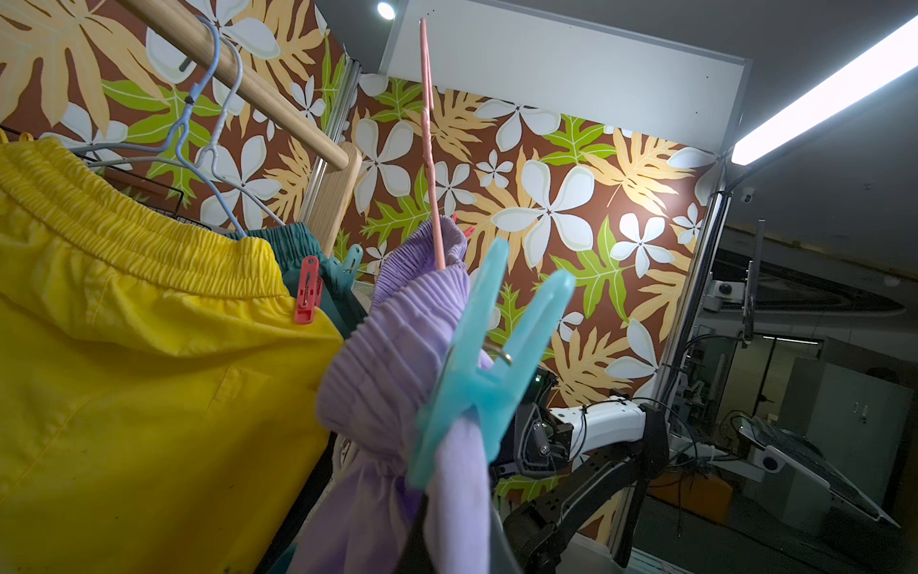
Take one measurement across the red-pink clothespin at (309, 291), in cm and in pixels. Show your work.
Physical size ≈ 5.3 cm
Opposite edges: (305, 324), (315, 256)
Size in the image = √((315 − 305)² + (324 − 256)²) = 69 px
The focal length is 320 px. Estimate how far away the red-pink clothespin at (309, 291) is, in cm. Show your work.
Distance = focal length × physical size / size in the image = 320 × 5.3 / 69 = 24.6 cm
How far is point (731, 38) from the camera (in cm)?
84.2
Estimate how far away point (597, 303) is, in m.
0.803
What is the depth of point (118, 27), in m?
0.451
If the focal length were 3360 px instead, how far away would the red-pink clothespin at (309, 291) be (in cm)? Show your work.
Distance = focal length × physical size / size in the image = 3360 × 5.3 / 69 = 258.1 cm
